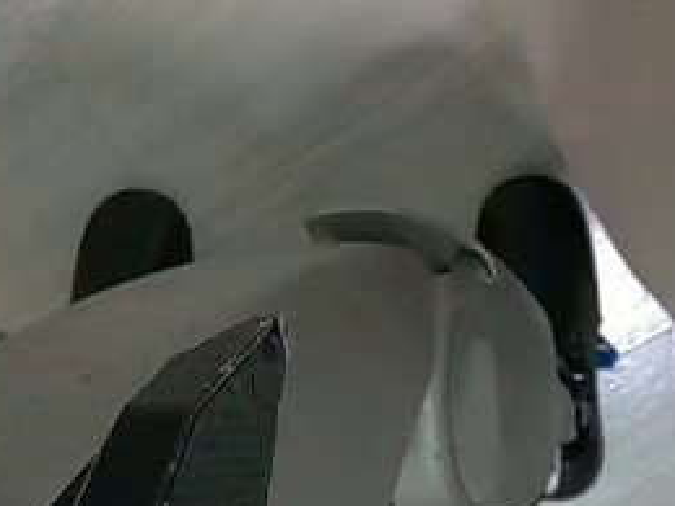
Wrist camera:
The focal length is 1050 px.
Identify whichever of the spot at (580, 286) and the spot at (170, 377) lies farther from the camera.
spot at (580, 286)
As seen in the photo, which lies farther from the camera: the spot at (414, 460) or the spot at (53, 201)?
spot at (53, 201)
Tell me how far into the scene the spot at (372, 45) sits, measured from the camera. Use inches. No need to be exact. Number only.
24
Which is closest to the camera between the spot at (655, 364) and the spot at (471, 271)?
spot at (471, 271)
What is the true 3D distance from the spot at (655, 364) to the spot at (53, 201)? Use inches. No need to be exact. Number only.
15
